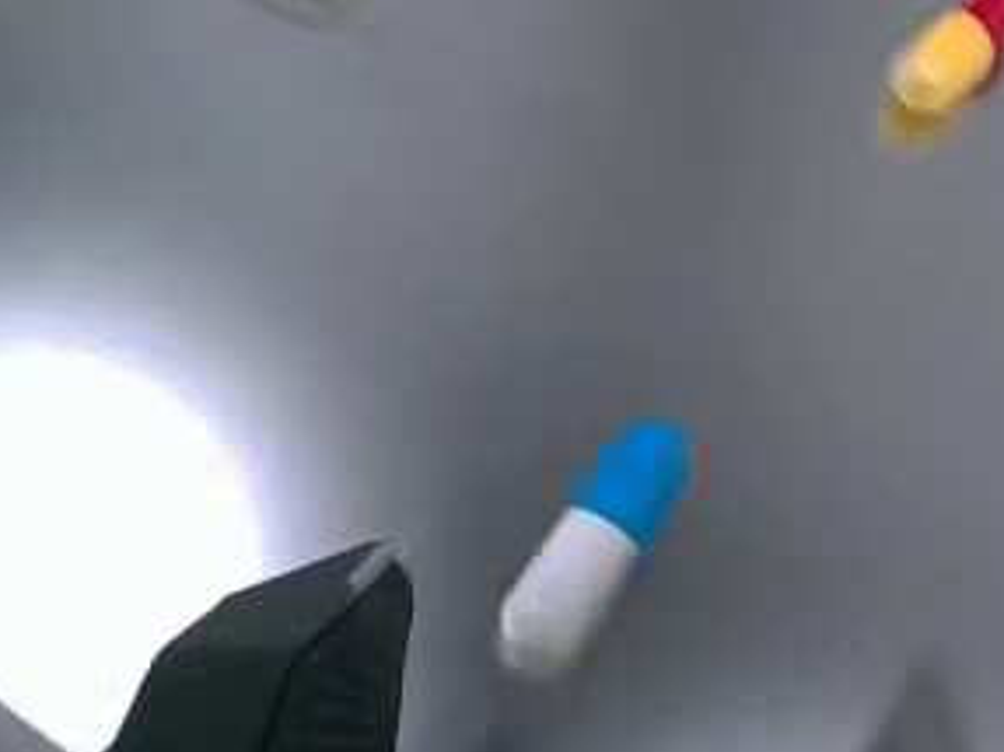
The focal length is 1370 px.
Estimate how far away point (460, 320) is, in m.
0.139
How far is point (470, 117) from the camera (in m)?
0.151
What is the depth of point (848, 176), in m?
0.155
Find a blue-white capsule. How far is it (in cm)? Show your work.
Location: (557, 603)
Opposite edges: (515, 669), (671, 428)
Apparent size = sqrt((671 - 515)^2 + (669 - 428)^2) = 287 px
Actual size ≈ 2.9 cm
Distance = focal length * actual size / apparent size = 1370 * 2.9 / 287 = 13.8 cm
